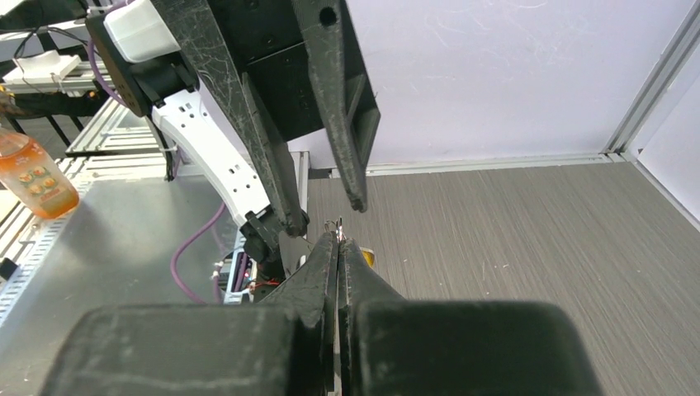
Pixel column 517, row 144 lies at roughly 83.4 centimeters from the camera.
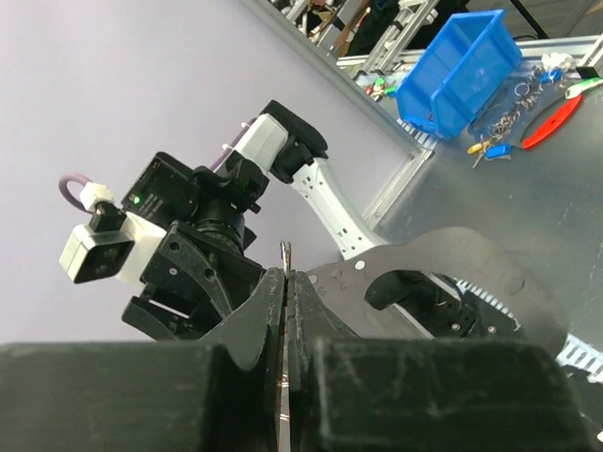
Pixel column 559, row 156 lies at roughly 65.3 centimeters from the camera.
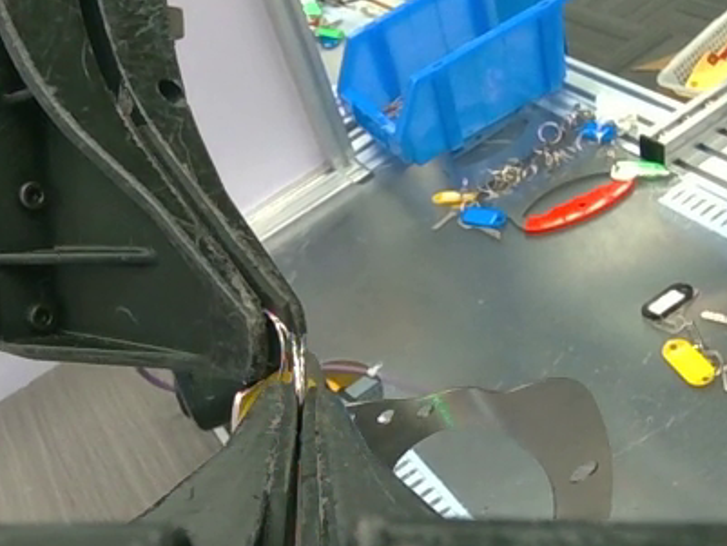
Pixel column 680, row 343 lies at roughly 64.2 centimeters from the camera.
